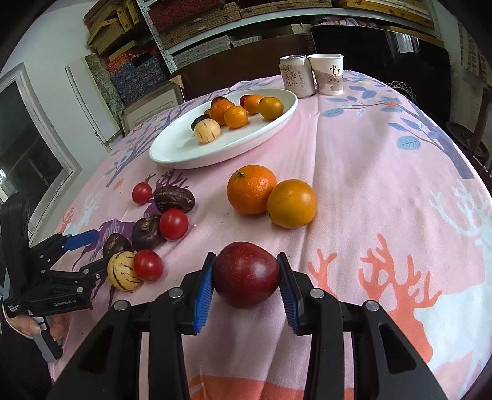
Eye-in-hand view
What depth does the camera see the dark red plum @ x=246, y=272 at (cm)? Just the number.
9.5
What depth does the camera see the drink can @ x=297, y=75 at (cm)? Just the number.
28.8
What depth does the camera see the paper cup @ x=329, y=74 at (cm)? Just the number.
26.2
